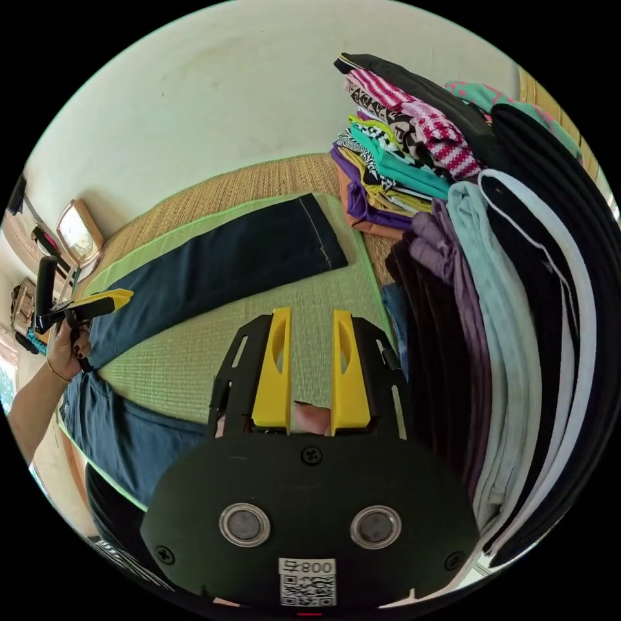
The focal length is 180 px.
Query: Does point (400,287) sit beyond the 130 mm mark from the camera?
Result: Yes
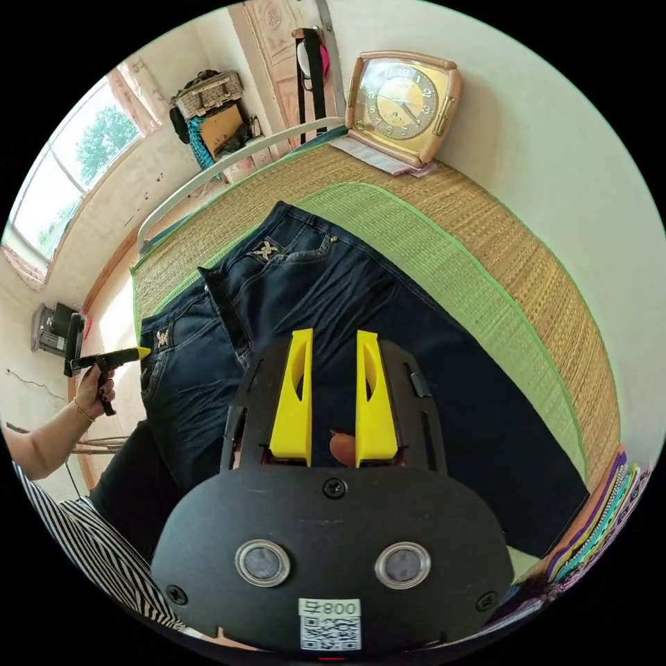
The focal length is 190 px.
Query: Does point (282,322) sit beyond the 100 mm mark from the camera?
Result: Yes
